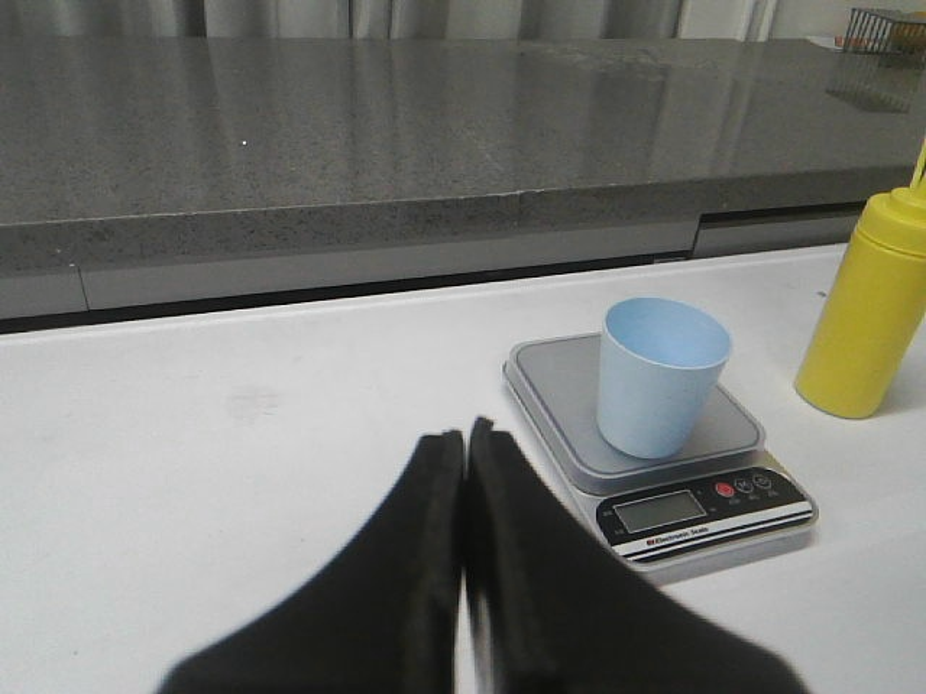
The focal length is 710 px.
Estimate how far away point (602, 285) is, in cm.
71.2
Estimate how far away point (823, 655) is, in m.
0.386
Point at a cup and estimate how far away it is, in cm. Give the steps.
Pixel: (663, 347)
Edges: (628, 452), (678, 303)
Size in pixels = √((678 − 628)² + (452 − 303)²) = 157 px
Physical size ≈ 10.1 cm
Depth = focal length × physical size / size in pixels = 710 × 10.1 / 157 = 45.7 cm
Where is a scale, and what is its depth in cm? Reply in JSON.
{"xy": [712, 506], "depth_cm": 44.5}
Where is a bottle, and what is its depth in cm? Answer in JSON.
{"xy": [876, 304], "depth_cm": 50.5}
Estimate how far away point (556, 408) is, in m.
0.490
